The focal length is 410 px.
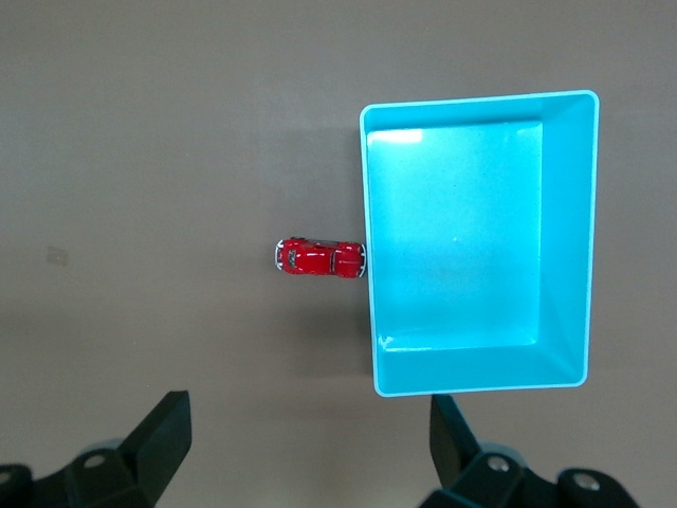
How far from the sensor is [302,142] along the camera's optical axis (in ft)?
1.694

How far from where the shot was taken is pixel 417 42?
0.493 meters

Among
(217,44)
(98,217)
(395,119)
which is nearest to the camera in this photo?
(395,119)

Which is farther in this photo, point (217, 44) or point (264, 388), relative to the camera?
point (264, 388)

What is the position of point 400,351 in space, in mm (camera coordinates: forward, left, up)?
(558, -81, -131)

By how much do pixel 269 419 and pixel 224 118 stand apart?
41.5cm

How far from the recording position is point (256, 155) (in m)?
0.520

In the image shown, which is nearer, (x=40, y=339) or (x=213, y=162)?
(x=213, y=162)

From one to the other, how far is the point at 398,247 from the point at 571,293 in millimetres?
211

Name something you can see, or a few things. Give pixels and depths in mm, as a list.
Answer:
- toy (318, 257): 501 mm
- box (566, 243): 473 mm

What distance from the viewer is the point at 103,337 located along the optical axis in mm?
566

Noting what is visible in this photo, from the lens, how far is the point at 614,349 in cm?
55.4

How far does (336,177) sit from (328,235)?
0.248 feet

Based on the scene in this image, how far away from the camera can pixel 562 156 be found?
18.42 inches

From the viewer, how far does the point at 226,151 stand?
52.0cm

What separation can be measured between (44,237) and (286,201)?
0.330 metres

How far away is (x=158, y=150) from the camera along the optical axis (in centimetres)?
52.2

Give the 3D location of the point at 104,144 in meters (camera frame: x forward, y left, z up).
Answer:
(0.521, 0.304, 0.143)
